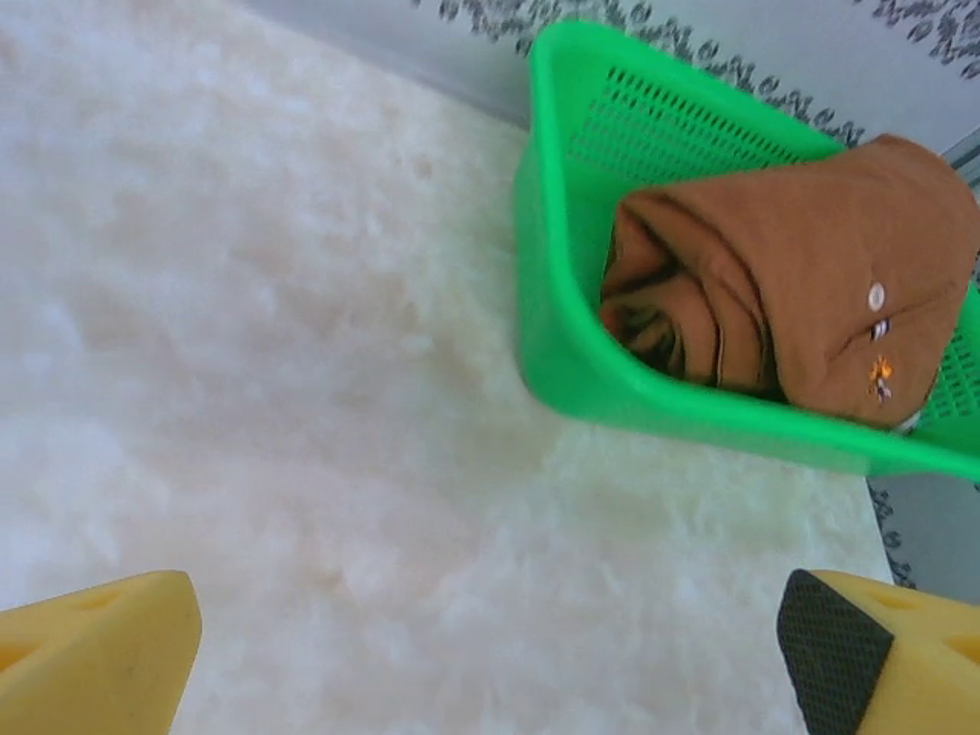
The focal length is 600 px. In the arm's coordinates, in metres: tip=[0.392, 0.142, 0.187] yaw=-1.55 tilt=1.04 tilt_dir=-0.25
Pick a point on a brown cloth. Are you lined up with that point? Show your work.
Brown cloth: at (804, 284)
Going straight down, the gripper lands at: (302, 677)
Gap right in the picture: about 0.210 m
Gap up in the picture: about 0.182 m
Picture right, in the arm's axes = (cos(yaw), sin(yaw)) = (cos(-1.55), sin(-1.55)) = (0.021, -1.000)
Picture up, in the arm's axes = (-sin(yaw), cos(yaw)) = (1.000, 0.021)
Move = gap right * picture right + gap up * picture up = 0.210 * (0.021, -1.000) + 0.182 * (1.000, 0.021) = (0.186, -0.206) m
Goal = tip + move = (0.392, 0.142) + (0.186, -0.206) = (0.578, -0.064) m
Distance to move = sqrt(0.186^2 + (-0.206)^2) = 0.278 m
Lined up (within 0.02 m)? 0.278 >= 0.02, so no
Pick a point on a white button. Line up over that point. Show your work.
White button: at (876, 297)
Going straight down, the gripper lands at: (302, 677)
Gap right in the picture: about 0.285 m
Gap up in the picture: about 0.201 m
Picture right, in the arm's axes = (cos(yaw), sin(yaw)) = (cos(-1.55), sin(-1.55)) = (0.021, -1.000)
Picture up, in the arm's axes = (-sin(yaw), cos(yaw)) = (1.000, 0.021)
Move = gap right * picture right + gap up * picture up = 0.285 * (0.021, -1.000) + 0.201 * (1.000, 0.021) = (0.207, -0.281) m
Goal = tip + move = (0.392, 0.142) + (0.207, -0.281) = (0.599, -0.139) m
Distance to move = sqrt(0.207^2 + (-0.281)^2) = 0.349 m
Lined up before moving (within 0.02 m)? 0.349 >= 0.02, so no
